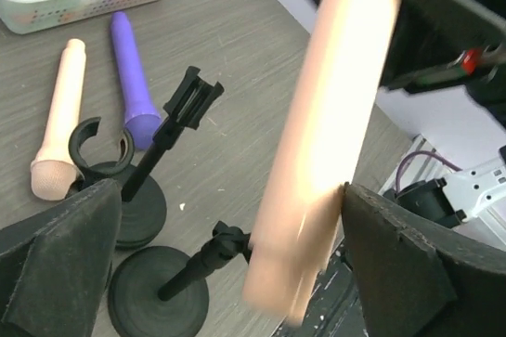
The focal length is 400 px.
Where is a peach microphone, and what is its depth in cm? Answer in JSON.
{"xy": [314, 165], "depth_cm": 15.0}
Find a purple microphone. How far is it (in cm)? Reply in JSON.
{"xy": [142, 118], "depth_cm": 50.8}
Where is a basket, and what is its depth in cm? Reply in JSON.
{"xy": [30, 11], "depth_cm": 49.1}
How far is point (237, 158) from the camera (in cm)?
60.6
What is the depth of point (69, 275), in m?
0.103
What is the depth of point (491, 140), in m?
0.783
